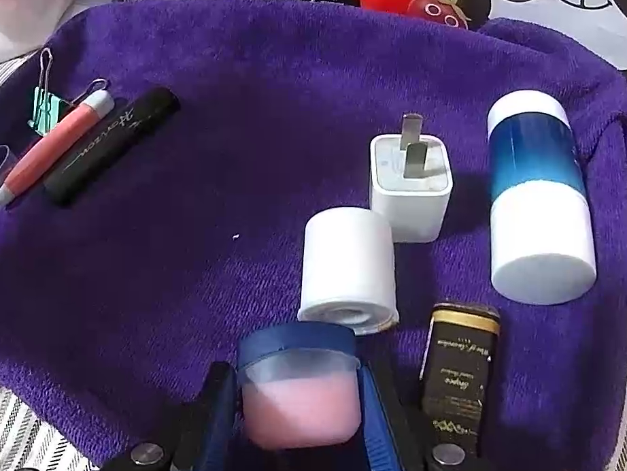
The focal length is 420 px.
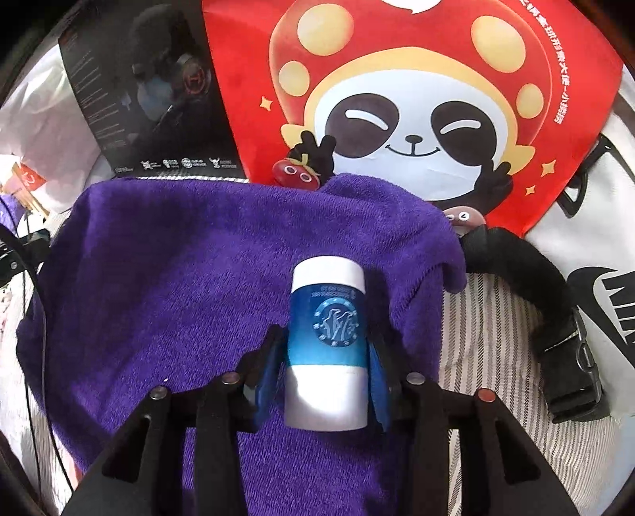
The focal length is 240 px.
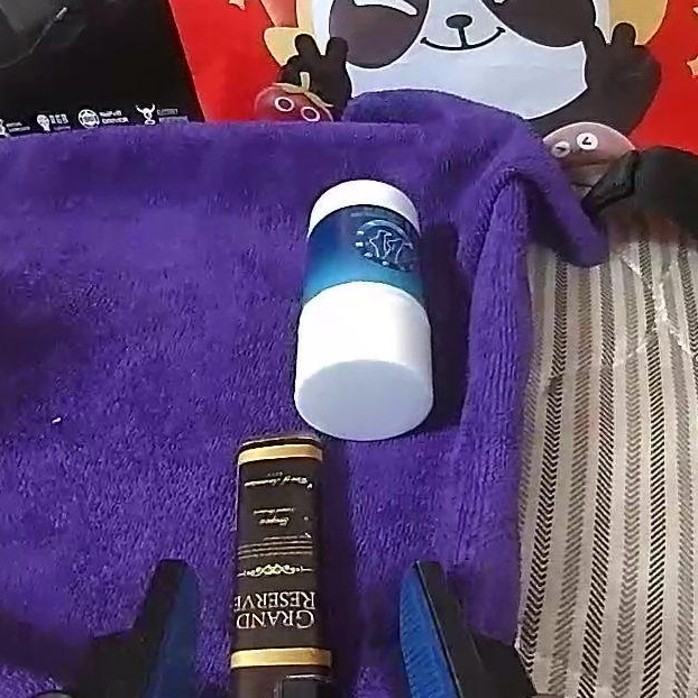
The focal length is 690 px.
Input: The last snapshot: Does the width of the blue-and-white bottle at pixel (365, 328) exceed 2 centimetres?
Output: Yes
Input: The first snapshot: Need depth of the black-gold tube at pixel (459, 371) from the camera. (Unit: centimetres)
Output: Around 11.4 centimetres.
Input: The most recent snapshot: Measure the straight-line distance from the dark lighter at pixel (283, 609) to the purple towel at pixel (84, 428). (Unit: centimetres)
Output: I get 9.2 centimetres.
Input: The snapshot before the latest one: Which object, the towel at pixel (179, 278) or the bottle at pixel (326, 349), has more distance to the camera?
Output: the towel
